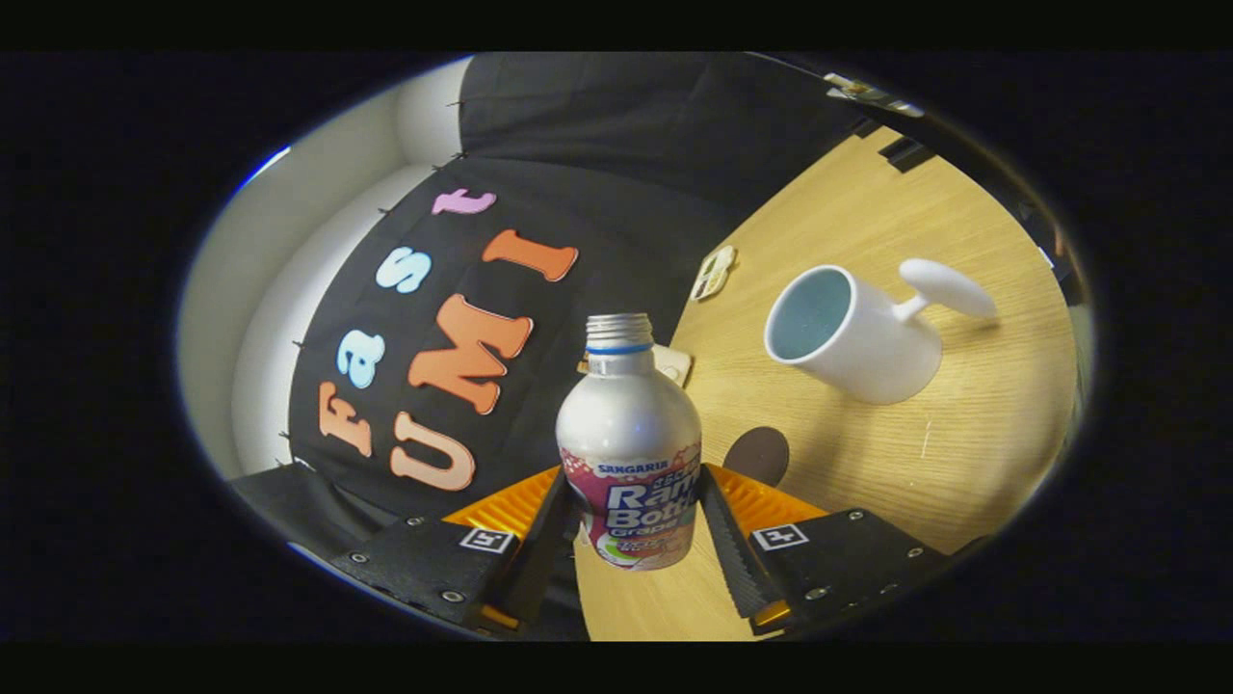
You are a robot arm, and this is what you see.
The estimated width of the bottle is 2.1 inches.
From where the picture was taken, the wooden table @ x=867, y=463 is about 5.4 inches away.
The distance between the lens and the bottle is 4.1 inches.
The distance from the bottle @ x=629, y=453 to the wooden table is 6.0 inches.
